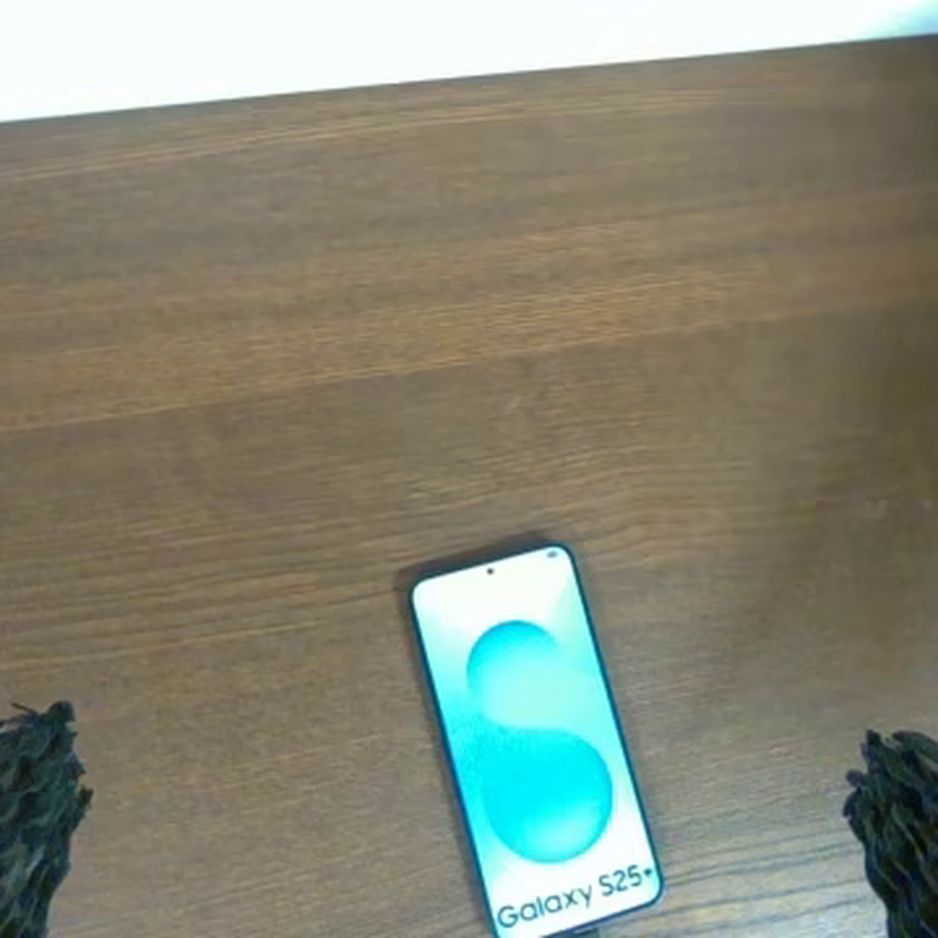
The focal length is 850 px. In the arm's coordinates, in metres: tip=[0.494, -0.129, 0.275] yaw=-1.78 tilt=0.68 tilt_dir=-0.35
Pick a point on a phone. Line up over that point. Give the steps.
Phone: pixel (530, 743)
Going straight down, the gripper lands at: (408, 683)
Gap right in the picture ≈ 0.052 m
Gap up in the picture ≈ -0.025 m
Picture right, in the arm's axes = (cos(yaw), sin(yaw)) = (cos(-1.78), sin(-1.78)) = (-0.208, -0.978)
Picture up, in the arm's axes = (-sin(yaw), cos(yaw)) = (0.978, -0.208)
Move = gap right × picture right + gap up × picture up = 0.052 × (-0.208, -0.978) + (-0.025) × (0.978, -0.208) = (-0.035, -0.046) m
New position = tip + move = (0.494, -0.129) + (-0.035, -0.046) = (0.459, -0.175) m
Length of the move = √((-0.035)² + (-0.046)²) = 0.058 m
Lined up before moving (within 0.02 m)? 0.058 ≥ 0.02, so no
